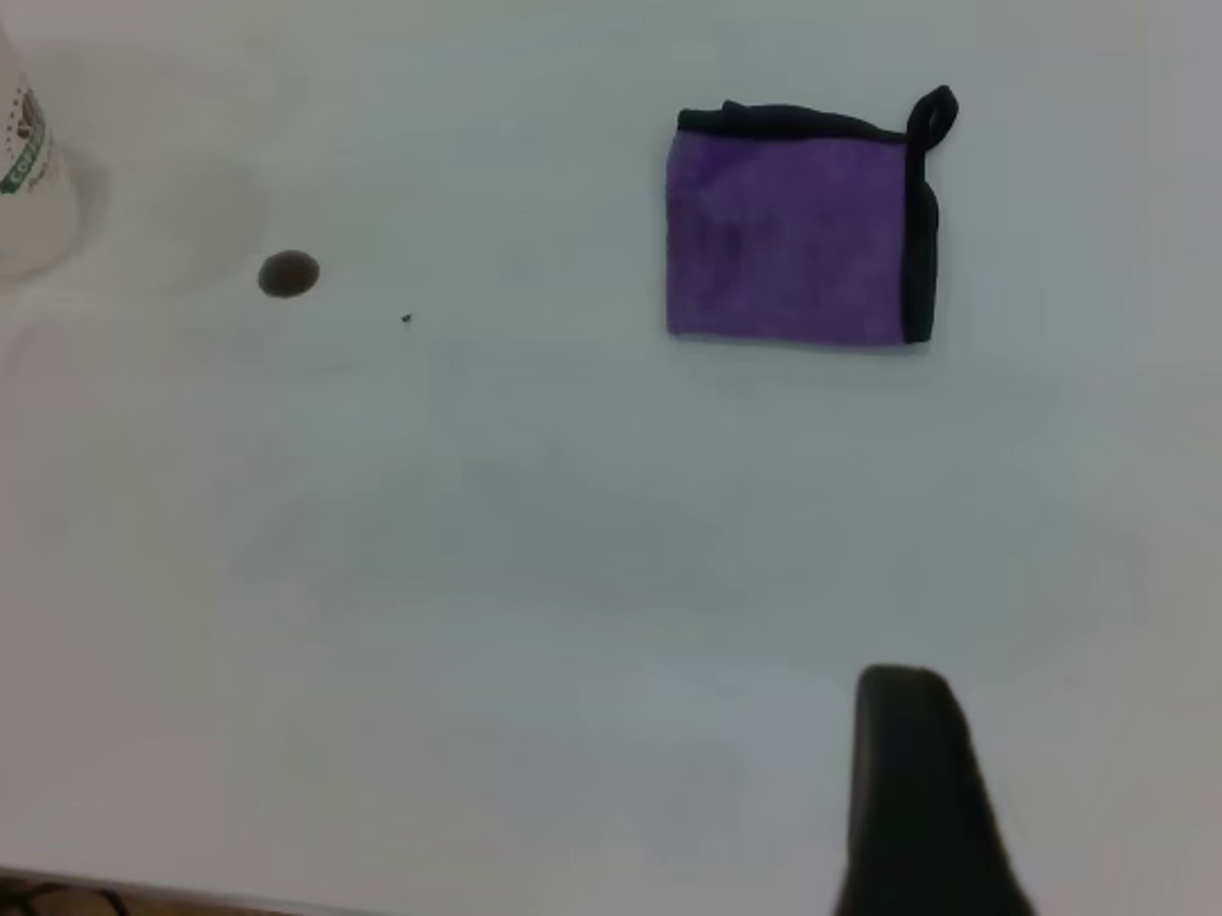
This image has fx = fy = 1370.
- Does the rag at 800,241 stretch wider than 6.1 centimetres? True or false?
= True
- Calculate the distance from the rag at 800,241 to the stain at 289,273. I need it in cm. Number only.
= 22.4
